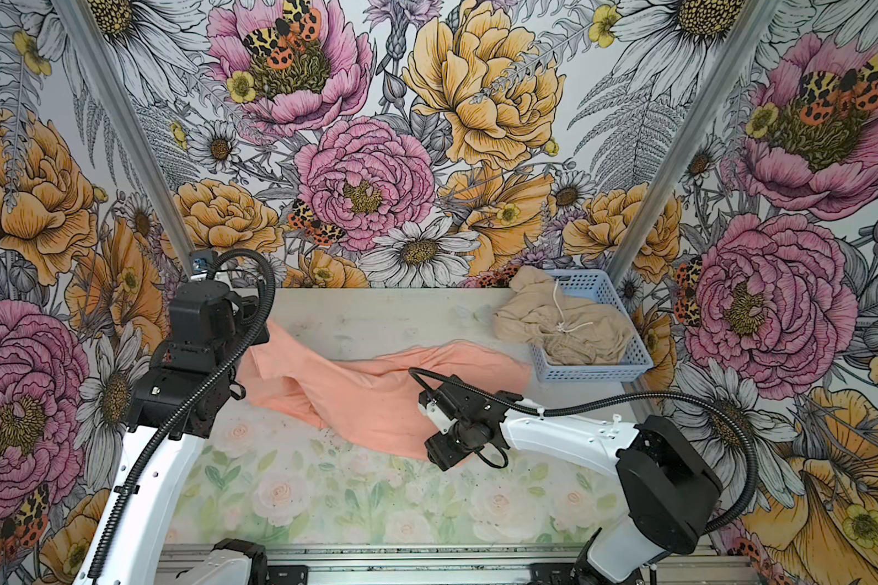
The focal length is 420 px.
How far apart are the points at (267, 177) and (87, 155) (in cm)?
35.1
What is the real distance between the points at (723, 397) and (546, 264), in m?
0.54
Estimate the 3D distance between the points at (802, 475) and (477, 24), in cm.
96.0
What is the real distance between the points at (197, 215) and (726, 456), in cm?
131.0
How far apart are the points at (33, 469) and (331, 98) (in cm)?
85.6
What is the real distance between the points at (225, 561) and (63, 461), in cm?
35.8
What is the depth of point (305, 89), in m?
0.86
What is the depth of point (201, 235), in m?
1.13
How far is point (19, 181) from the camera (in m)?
0.64
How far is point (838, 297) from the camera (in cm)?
63.3
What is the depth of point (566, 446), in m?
0.54
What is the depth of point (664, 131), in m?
0.92
